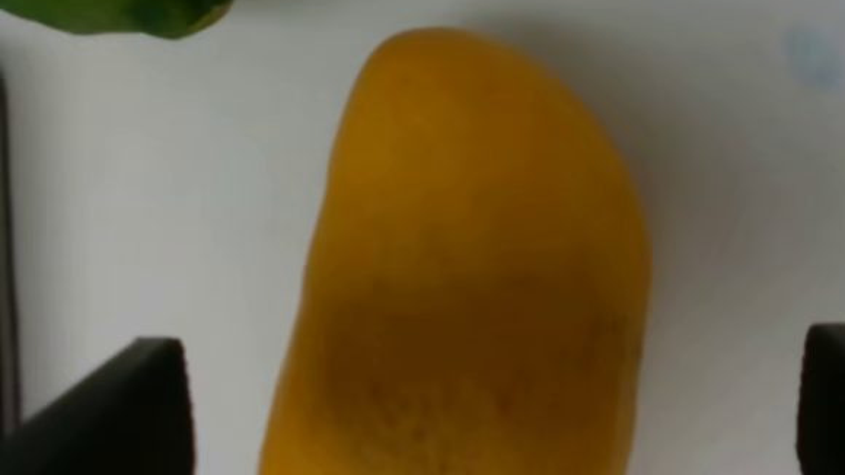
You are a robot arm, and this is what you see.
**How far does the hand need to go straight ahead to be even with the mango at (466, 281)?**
1.8 cm

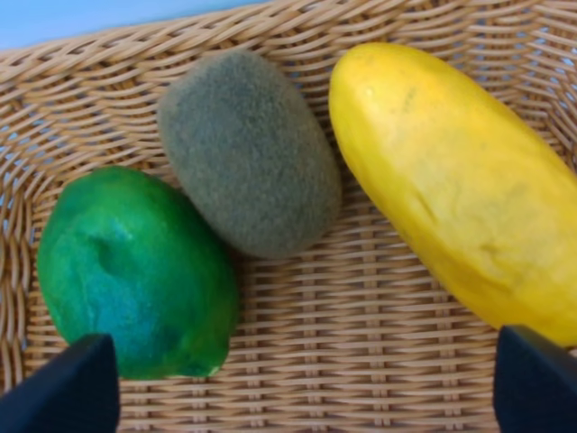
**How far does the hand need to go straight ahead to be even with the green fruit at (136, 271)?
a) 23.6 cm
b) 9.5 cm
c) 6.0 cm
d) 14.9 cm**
c

